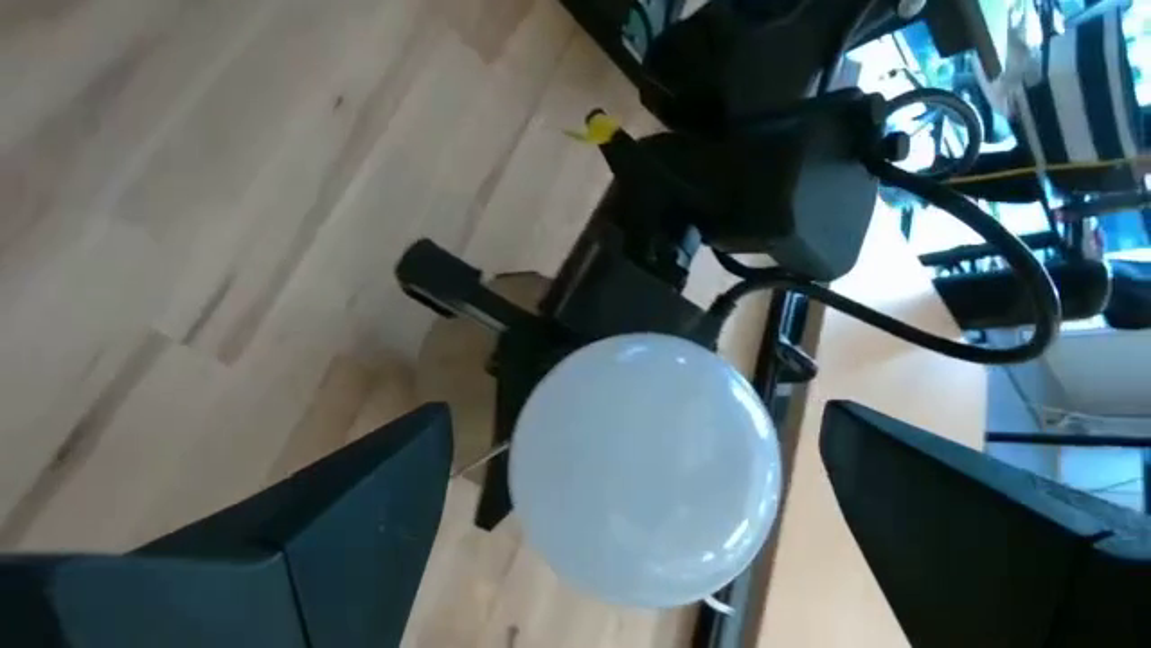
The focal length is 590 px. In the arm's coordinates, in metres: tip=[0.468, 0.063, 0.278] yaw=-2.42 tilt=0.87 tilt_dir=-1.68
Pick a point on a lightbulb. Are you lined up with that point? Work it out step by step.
Lightbulb: pixel (642, 472)
Spot straight below the gripper: (267, 428)
Gap right in the picture ≈ 0.019 m
Gap up in the picture ≈ -0.010 m
Picture right, in the arm's axes = (cos(yaw), sin(yaw)) = (cos(-2.42), sin(-2.42)) = (-0.751, -0.661)
Picture up, in the arm's axes = (-sin(yaw), cos(yaw)) = (0.661, -0.751)
Move = gap right × picture right + gap up × picture up = 0.019 × (-0.751, -0.661) + (-0.010) × (0.661, -0.751) = (-0.021, -0.005) m
Goal = tip + move = (0.468, 0.063) + (-0.021, -0.005) = (0.447, 0.058) m
Distance to move = √((-0.021)² + (-0.005)²) = 0.022 m
Lined up (within 0.02 m)? 0.022 ≥ 0.02, so no
